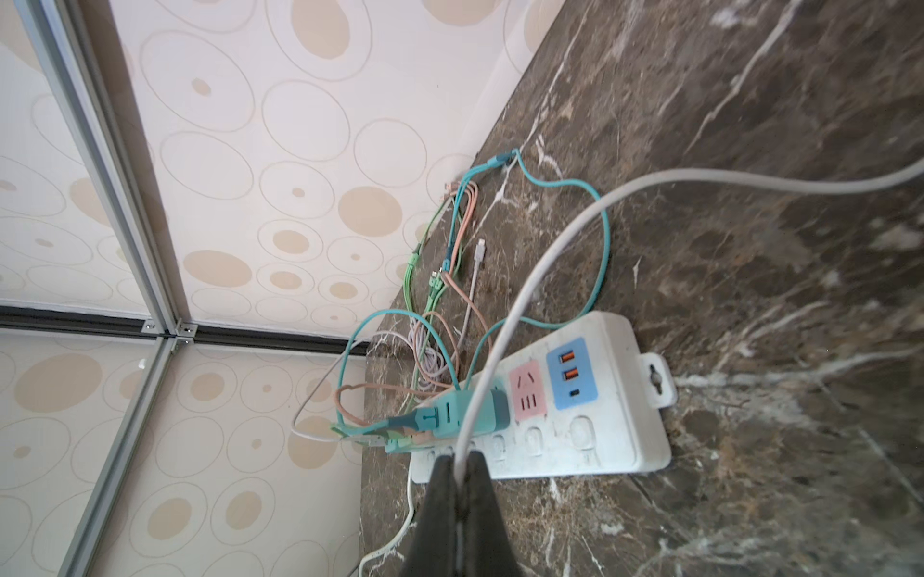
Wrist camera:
Would you say the small white power strip is wider than 20 centimetres? -> no
Guess how far the small white power strip is from the lens. I need it in cm. No need to be exact. Write numbers in words. -> eighteen centimetres
